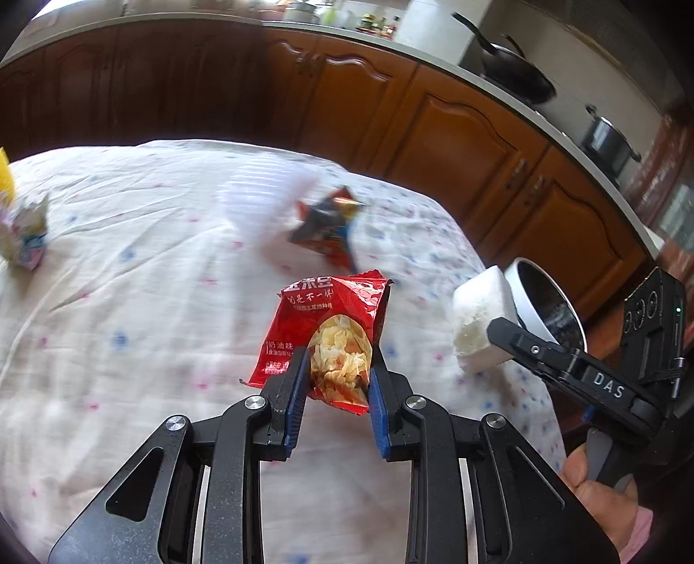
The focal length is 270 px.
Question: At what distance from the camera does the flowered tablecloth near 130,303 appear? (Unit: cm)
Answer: about 13.7 centimetres

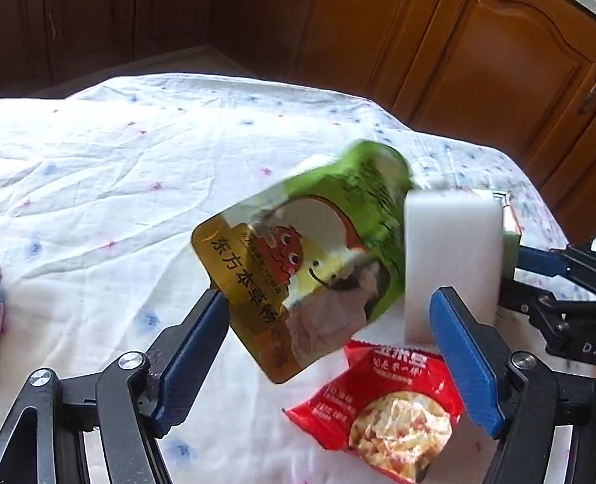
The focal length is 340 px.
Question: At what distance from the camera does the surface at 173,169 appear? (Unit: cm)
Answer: about 23.7 centimetres

